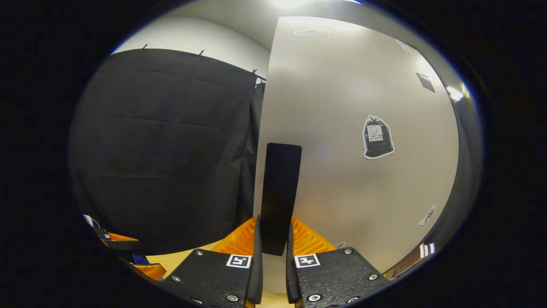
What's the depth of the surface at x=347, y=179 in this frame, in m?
roughly 0.141 metres
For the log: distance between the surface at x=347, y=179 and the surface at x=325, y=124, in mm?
roughly 79 millimetres
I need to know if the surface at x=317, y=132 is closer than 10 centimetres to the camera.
no
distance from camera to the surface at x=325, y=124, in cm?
roughly 15.8 centimetres
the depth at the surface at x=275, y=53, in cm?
roughly 20.0 centimetres
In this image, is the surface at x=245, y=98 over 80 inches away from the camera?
no
